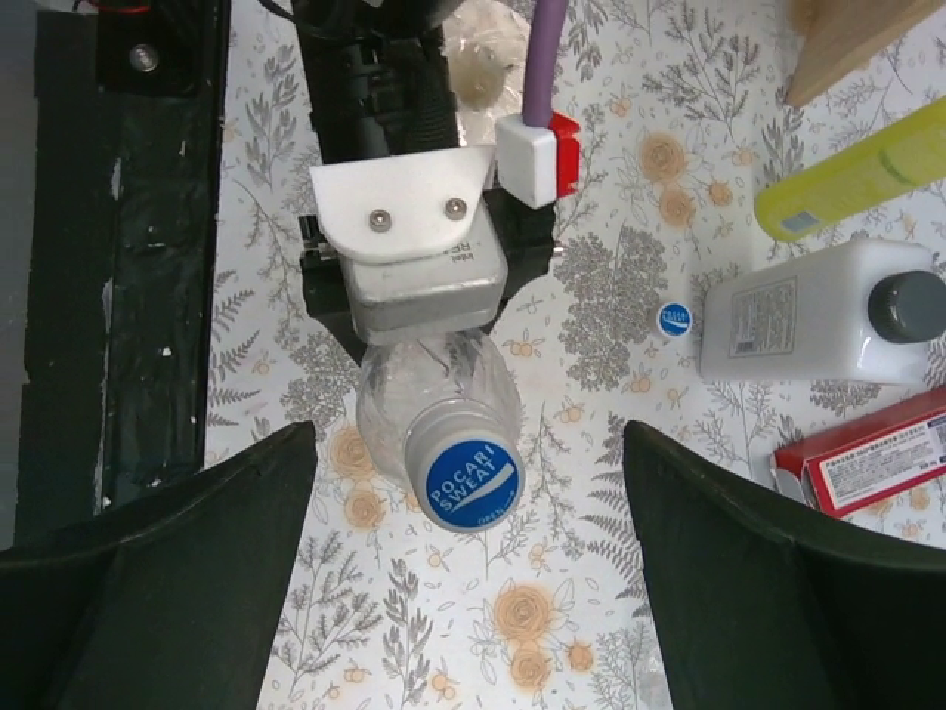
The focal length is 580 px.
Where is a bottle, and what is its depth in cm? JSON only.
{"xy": [855, 309], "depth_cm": 29.5}
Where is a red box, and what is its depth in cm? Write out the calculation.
Pixel: (843, 469)
Endpoints: (855, 421), (884, 497)
Size in the image = sqrt((884 - 855)^2 + (497 - 421)^2) = 81 px
True size: about 5.9 cm
Depth = focal length * true size / size in the image = 580 * 5.9 / 81 = 42.2 cm
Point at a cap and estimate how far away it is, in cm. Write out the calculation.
Pixel: (908, 302)
Endpoints: (906, 272), (906, 342)
Size in the image = 342 - 272 = 70 px
True size: about 3.4 cm
Depth = focal length * true size / size in the image = 580 * 3.4 / 70 = 28.2 cm
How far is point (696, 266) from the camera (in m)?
0.456
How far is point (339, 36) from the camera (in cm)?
20.4
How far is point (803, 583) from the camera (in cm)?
6.8
